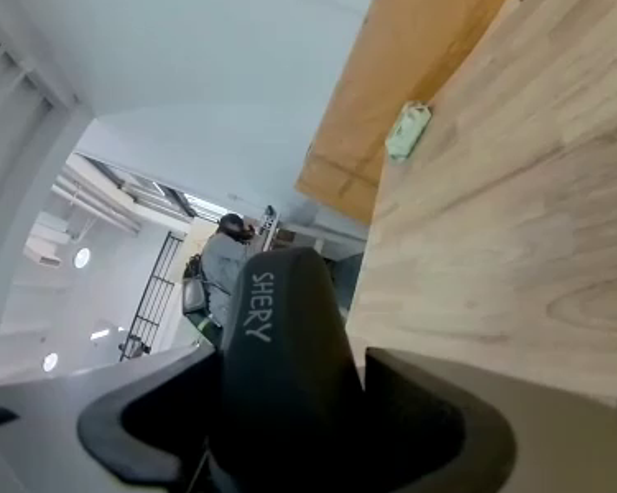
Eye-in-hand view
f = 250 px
larger camera distance the case located at x=280, y=352 or the surface at x=155, y=385 - the case located at x=280, y=352
line length the surface at x=155, y=385 to the surface at x=143, y=165 - 262.4 centimetres
the surface at x=441, y=258 / the case located at x=280, y=352 distance - 40.8 centimetres
distance from the surface at x=486, y=112 to the surface at x=83, y=86 - 208.3 centimetres
the surface at x=83, y=86 camera range - 105.1 centimetres
lens-to-surface at x=486, y=112 distance - 38.1 centimetres
the surface at x=407, y=314 z-depth - 45.9 centimetres
the surface at x=403, y=28 depth - 47.0 centimetres
